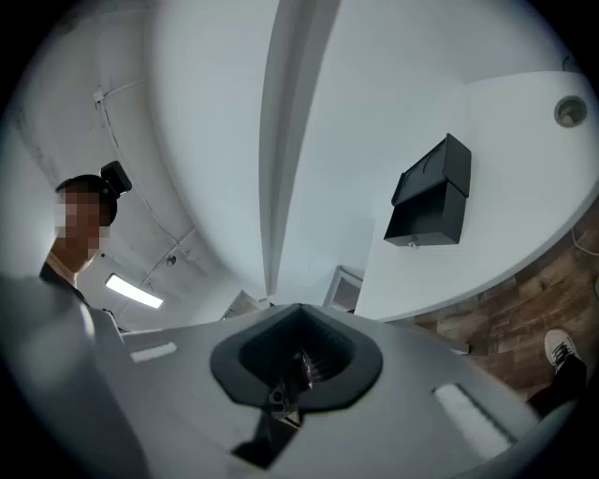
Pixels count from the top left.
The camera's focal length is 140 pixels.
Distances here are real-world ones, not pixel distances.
The segment joining the spot at pixel [242, 291] and the spot at pixel [330, 289] has a length of 244.9 cm.
The segment joining the spot at pixel [252, 123] and the spot at pixel [206, 251] has a length of 272.0 cm.
Along the camera's viewing axis, the spot at pixel [330, 289] is 109.4 cm out.
In this image, the depth of the spot at pixel [343, 281] is roughly 115.6 cm.
